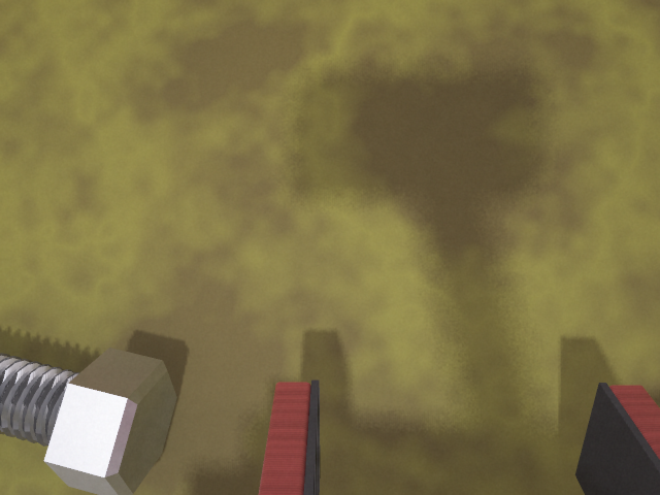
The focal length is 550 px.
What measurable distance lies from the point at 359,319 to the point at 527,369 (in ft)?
0.13

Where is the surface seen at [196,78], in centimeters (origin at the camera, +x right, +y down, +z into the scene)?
(-3.5, -4.4, 14.3)

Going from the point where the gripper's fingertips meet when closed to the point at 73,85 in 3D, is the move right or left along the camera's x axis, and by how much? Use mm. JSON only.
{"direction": "left", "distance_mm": 91}

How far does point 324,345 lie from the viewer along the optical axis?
0.415 feet

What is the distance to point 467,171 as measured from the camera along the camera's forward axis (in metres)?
0.13

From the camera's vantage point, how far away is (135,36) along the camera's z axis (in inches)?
5.79

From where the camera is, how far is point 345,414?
0.12 metres

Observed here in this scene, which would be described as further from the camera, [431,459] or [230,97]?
[230,97]

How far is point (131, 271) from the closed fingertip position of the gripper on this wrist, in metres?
0.08

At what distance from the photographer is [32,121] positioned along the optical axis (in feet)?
0.47

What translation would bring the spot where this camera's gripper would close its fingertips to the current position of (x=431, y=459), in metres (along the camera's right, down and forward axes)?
(0.000, 0.013, 0.018)

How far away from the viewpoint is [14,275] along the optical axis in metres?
0.14

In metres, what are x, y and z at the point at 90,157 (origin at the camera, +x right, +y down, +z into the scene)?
(-0.062, -0.023, 0.141)

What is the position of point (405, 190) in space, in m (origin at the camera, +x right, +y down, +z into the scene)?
(0.018, -0.014, 0.133)

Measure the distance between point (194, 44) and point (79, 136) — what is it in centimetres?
3.8

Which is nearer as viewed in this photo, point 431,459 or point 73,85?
point 431,459

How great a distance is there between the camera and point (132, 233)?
0.14 meters

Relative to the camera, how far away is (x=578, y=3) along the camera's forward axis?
13.9cm

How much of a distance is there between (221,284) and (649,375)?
0.10 metres

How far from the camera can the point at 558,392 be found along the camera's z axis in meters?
0.12

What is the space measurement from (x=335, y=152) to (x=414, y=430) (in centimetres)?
6.8

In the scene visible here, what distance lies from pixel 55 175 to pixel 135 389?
0.218 ft

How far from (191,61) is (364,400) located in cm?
9.7
